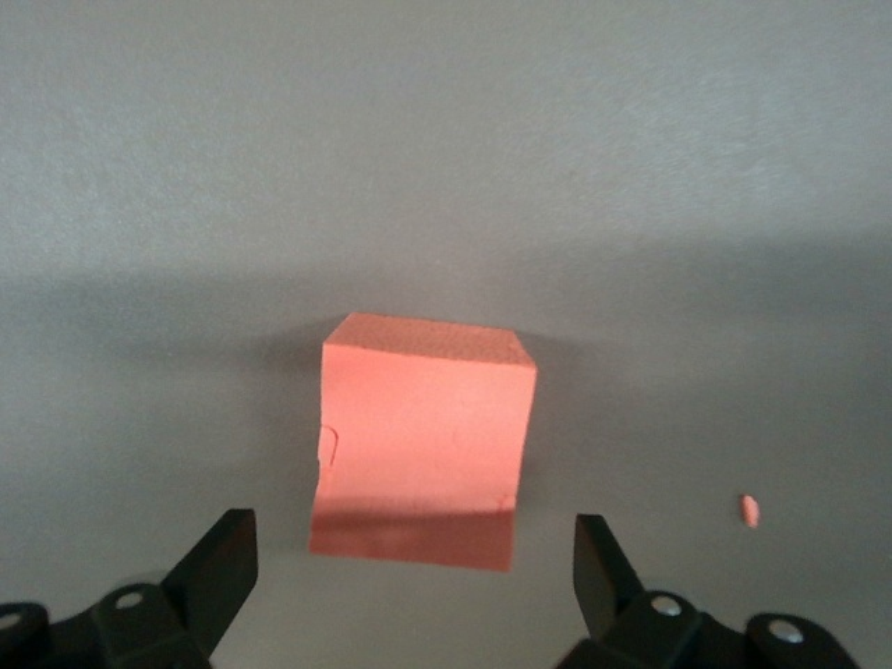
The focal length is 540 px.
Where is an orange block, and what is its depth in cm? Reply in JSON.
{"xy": [423, 445], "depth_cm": 15.4}
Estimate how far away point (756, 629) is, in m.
0.097
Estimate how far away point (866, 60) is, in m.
0.179
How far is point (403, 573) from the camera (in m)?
0.213
